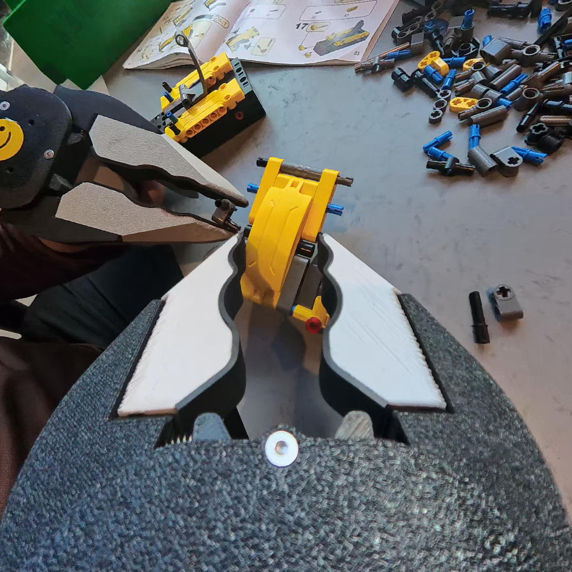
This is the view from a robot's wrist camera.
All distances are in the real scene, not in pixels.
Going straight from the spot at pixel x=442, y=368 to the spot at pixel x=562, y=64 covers 19 cm.
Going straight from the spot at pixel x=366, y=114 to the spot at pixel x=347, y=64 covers 6 cm.
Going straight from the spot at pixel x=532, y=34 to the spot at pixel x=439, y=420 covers 24 cm.
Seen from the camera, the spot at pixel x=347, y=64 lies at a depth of 22 cm.
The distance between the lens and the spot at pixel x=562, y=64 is 14 cm.
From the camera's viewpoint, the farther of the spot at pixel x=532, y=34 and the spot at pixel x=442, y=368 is the spot at pixel x=532, y=34.
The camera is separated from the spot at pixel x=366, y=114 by 19 cm.
